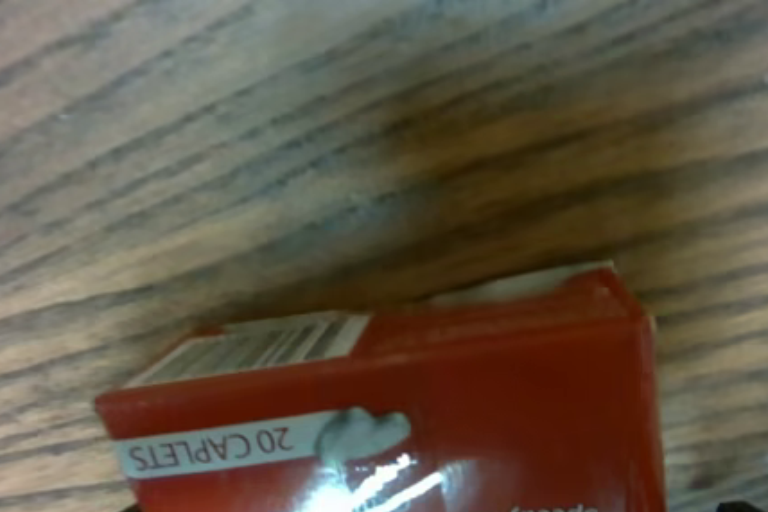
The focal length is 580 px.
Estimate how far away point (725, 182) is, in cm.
8.9
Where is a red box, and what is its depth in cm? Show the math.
Position in the image: (393, 464)
Endpoints: (137, 495), (659, 452)
Size in pixels = √((659 − 137)² + (495 − 452)²) = 524 px
Real size ≈ 6.8 cm
Depth = focal length × real size ÷ size in pixels = 580 × 6.8 ÷ 524 = 7.5 cm
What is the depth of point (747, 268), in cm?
9.3
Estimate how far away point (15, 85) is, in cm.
8.9
